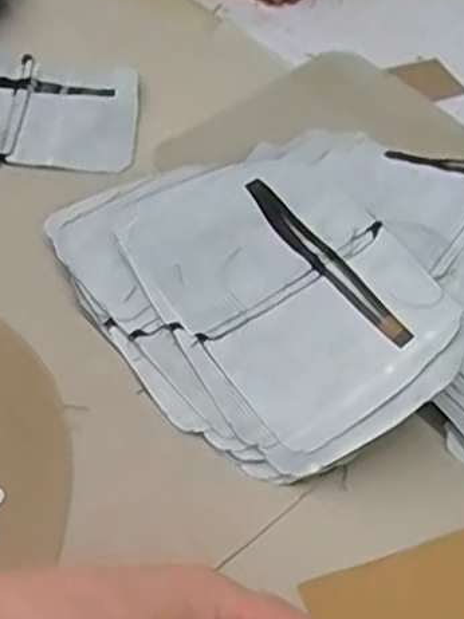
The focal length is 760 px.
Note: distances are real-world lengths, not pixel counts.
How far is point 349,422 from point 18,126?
35.3cm

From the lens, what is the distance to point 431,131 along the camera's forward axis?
0.662 m

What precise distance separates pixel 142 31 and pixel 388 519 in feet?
1.541

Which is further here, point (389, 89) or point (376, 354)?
point (389, 89)

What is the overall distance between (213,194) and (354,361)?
15.2 cm

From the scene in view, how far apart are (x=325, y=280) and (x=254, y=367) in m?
0.073

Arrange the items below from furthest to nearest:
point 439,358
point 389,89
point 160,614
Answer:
point 389,89 → point 439,358 → point 160,614

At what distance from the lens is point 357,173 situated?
0.531m

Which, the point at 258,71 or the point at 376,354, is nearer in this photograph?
the point at 376,354

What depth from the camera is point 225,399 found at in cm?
44.0

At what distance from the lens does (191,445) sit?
0.435 meters

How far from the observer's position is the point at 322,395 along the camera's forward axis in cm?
43.4

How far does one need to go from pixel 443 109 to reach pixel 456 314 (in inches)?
11.60

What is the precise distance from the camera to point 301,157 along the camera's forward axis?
56.8 centimetres

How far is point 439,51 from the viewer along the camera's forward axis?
734mm

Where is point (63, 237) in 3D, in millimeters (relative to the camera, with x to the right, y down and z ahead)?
(-112, -46, 507)

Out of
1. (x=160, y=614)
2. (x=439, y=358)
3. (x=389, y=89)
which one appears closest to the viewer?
(x=160, y=614)

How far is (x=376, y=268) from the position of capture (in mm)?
474

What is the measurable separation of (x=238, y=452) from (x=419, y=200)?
20.6 cm

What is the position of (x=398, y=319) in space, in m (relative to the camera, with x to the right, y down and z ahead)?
(0.096, 0.008, 0.450)

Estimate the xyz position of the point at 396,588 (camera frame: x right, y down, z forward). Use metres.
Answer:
(0.088, 0.150, 0.398)

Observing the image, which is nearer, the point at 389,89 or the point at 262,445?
the point at 262,445

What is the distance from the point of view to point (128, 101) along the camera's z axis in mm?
633
